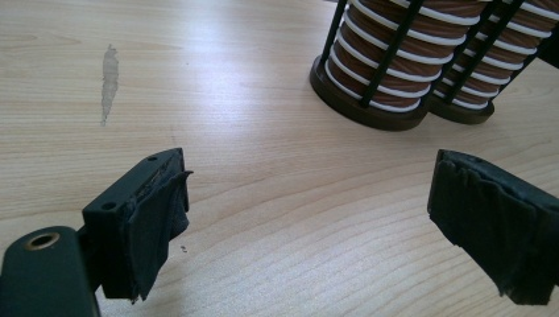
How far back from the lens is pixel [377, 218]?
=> About 16.1 cm
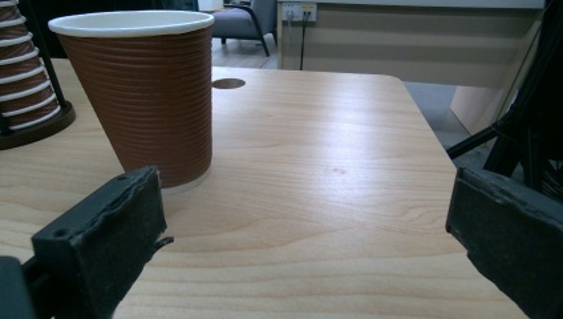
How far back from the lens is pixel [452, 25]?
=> About 136.1 cm
